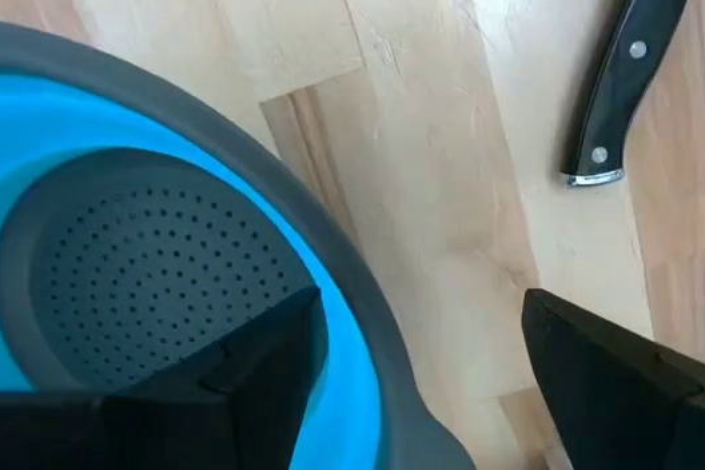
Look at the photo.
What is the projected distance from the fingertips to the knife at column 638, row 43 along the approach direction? About 6.5 cm, forward only.
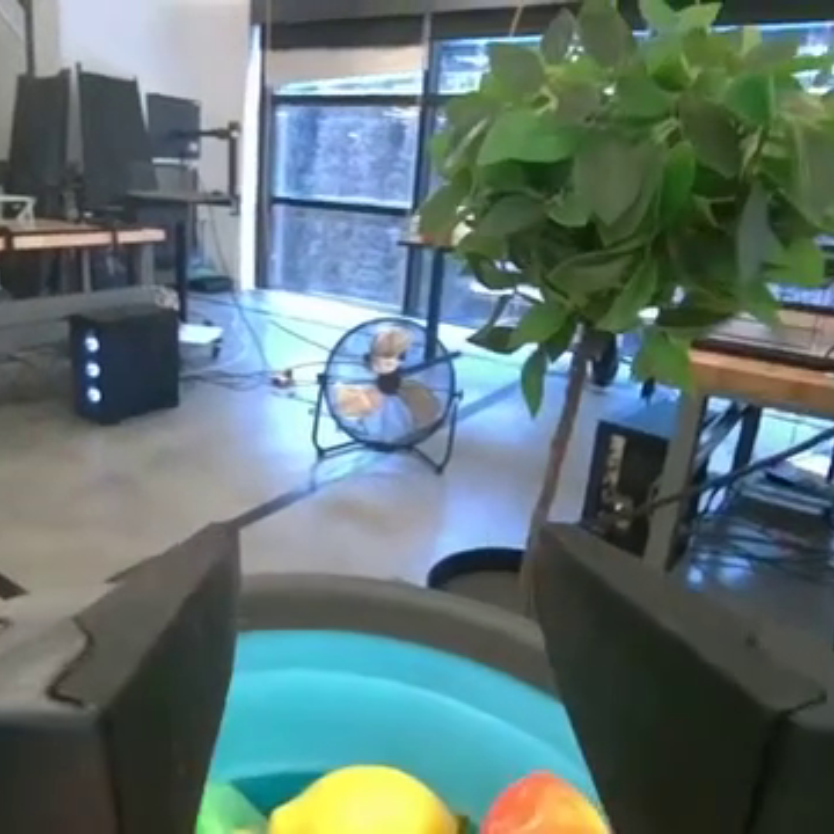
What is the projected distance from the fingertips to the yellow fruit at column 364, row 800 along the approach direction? About 6.0 cm, forward only.
